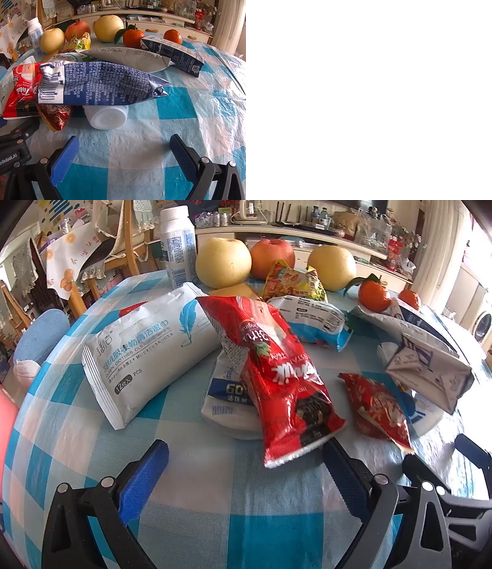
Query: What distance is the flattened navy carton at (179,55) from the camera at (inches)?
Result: approx. 6.9 in
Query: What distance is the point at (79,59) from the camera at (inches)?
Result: approx. 6.3 in
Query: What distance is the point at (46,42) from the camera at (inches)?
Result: approx. 8.8 in
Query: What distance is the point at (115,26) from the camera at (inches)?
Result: approx. 9.2 in
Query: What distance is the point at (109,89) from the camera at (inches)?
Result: approx. 3.6 in
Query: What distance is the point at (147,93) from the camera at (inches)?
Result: approx. 3.9 in
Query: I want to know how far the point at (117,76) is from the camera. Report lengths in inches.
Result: approx. 3.5 in
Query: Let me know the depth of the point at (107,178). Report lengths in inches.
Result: approx. 3.5 in
